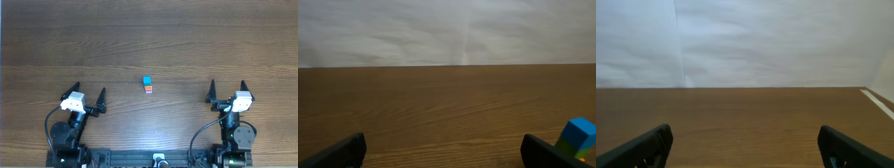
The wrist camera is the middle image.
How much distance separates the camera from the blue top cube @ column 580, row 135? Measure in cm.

Maybe 22.2 centimetres.

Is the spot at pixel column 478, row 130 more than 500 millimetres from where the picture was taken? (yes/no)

no

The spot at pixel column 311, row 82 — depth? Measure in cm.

The spot at pixel column 311, row 82 sits about 45.9 centimetres away.

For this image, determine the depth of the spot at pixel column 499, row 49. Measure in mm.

Depth: 699 millimetres.

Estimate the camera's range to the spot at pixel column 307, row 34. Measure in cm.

Roughly 49.4 centimetres.

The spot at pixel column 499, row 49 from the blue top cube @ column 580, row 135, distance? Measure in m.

I get 0.526 metres.

